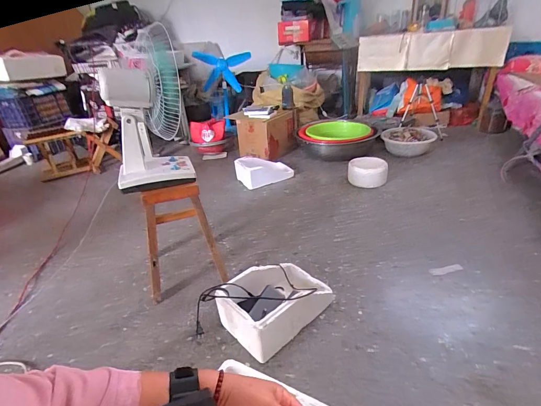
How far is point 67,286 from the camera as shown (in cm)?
137.6

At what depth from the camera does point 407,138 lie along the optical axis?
233.6cm

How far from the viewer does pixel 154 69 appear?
95.0 centimetres

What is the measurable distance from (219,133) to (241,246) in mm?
1697

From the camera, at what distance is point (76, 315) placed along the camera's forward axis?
1.20m

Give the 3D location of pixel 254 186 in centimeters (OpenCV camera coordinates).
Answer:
(-10.8, -10.8, 205.6)

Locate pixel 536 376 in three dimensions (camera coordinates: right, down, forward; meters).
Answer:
(0.720, 0.469, 0.849)

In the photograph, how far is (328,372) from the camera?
88.2 centimetres

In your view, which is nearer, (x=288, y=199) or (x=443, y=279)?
(x=443, y=279)

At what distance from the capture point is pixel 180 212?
52.49 inches

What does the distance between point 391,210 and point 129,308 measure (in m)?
1.30

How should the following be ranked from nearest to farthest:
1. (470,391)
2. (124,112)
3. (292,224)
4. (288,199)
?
1. (470,391)
2. (124,112)
3. (292,224)
4. (288,199)

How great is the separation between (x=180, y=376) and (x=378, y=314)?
812 millimetres

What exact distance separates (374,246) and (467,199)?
0.80m

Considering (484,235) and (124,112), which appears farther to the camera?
(484,235)

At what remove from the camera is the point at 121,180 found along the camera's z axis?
1.04 meters

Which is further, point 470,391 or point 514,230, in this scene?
point 514,230

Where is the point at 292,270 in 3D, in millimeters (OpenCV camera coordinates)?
(85, 258, 1193)

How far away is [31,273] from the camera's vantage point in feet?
4.93

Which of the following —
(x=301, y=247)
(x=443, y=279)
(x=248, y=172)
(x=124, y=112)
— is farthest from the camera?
(x=248, y=172)

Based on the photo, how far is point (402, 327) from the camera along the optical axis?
3.265ft

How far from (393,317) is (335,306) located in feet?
0.61

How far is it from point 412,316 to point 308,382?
1.352 feet
